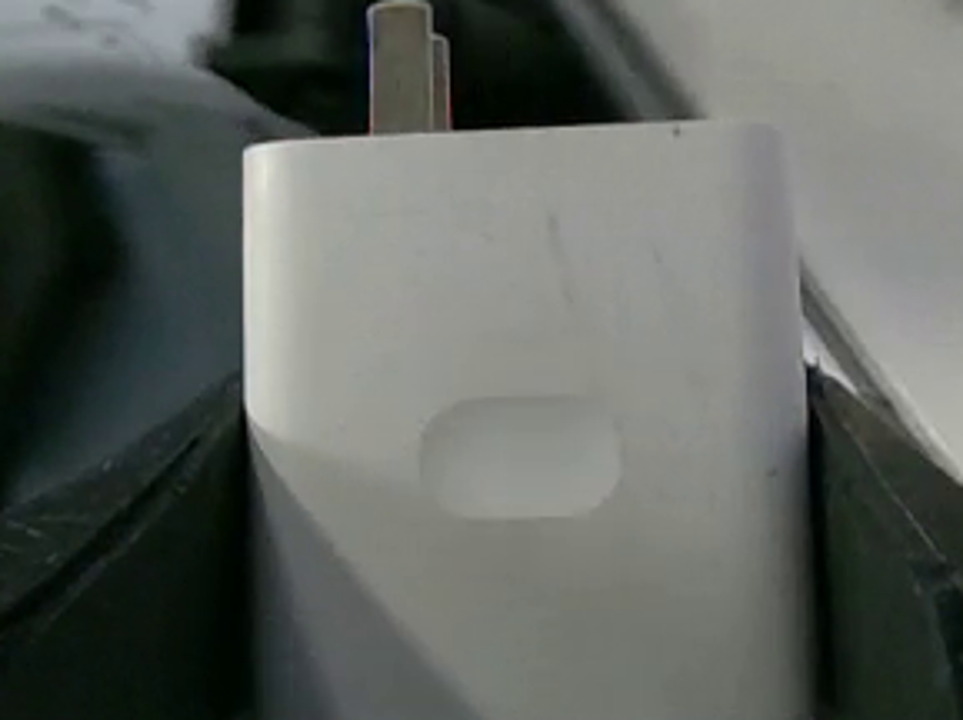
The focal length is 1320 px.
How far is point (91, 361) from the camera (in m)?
0.827
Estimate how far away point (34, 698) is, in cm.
7.8
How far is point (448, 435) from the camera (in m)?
0.120
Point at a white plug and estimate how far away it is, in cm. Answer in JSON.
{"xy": [528, 368], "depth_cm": 12.0}
